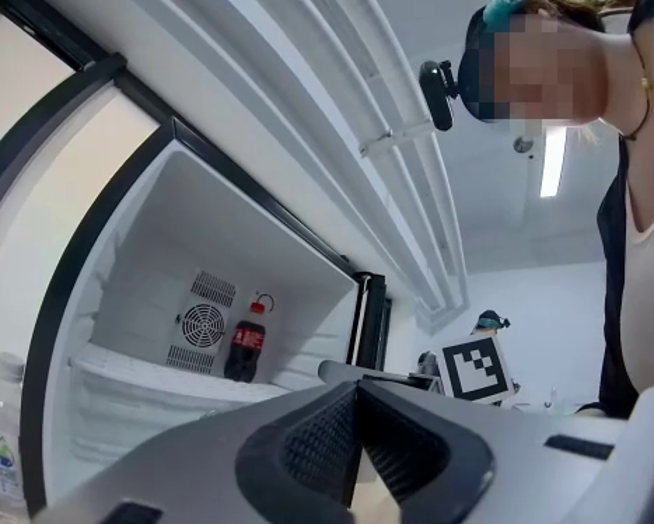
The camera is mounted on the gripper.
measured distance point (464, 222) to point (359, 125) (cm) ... 266
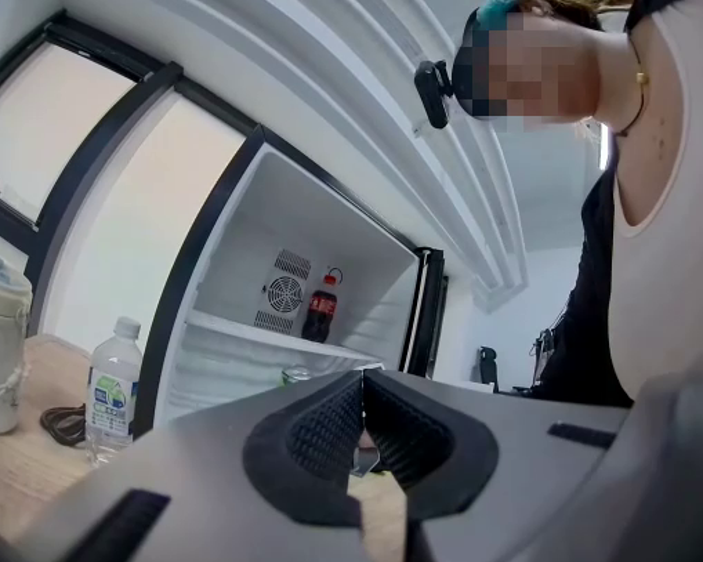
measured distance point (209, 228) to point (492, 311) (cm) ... 300
